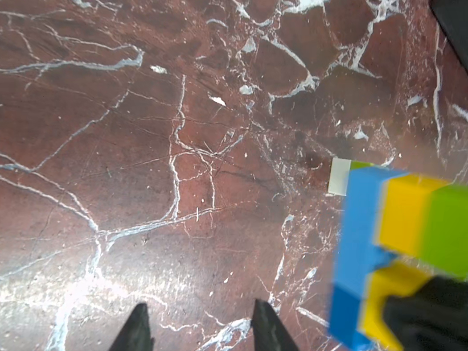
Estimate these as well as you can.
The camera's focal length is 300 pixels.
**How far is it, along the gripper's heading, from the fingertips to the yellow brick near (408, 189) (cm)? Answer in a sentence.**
Depth-wise, along the approach, the yellow brick near (408, 189) lies in front of the fingers by 6.2 centimeters.

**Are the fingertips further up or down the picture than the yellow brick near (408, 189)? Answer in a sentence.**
In the picture, the fingertips appear further down.

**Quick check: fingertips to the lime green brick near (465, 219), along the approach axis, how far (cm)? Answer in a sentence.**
Looking down the gripper's axis, the fingertips are behind the lime green brick near (465, 219) by 4.4 centimeters.

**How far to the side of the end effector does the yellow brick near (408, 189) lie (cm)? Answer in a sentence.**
The TCP must translate sideways to align with the yellow brick near (408, 189), by 10.4 centimeters right.

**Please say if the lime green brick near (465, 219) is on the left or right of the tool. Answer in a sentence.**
To grasp the lime green brick near (465, 219), the jaws have to slide right.

